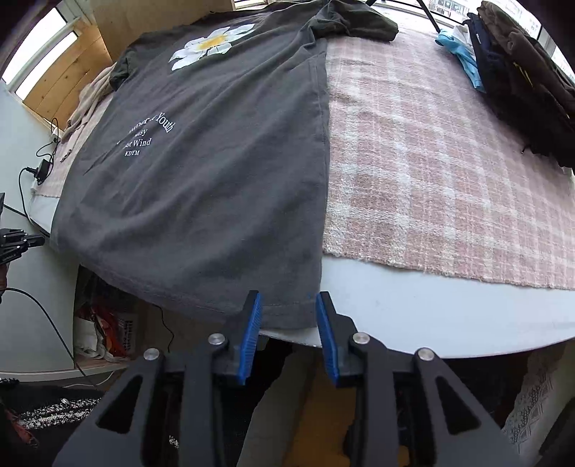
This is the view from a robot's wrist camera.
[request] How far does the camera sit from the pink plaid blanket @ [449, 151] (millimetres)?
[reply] 201
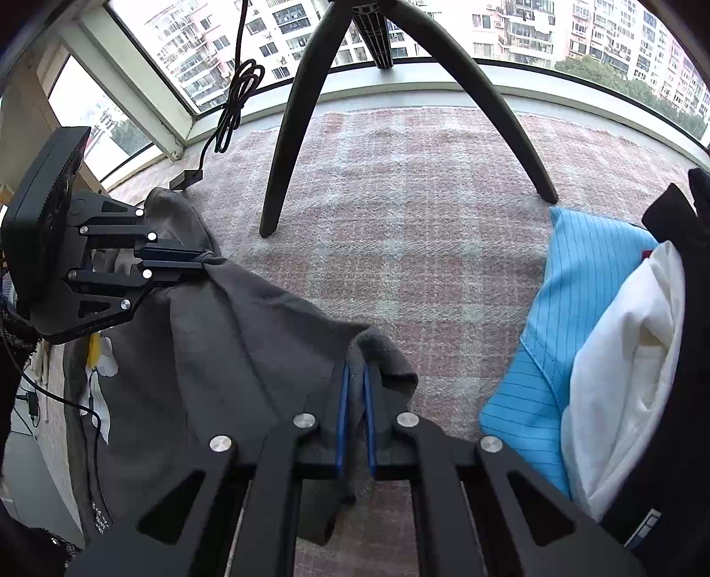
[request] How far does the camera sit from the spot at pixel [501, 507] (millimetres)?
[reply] 40
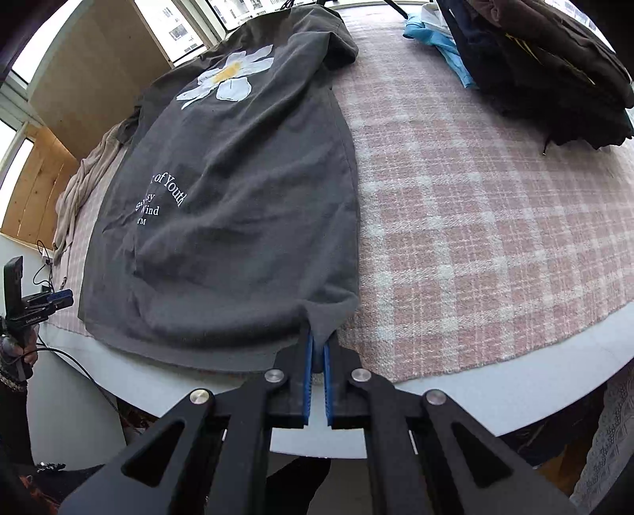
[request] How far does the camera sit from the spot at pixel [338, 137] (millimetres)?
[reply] 176
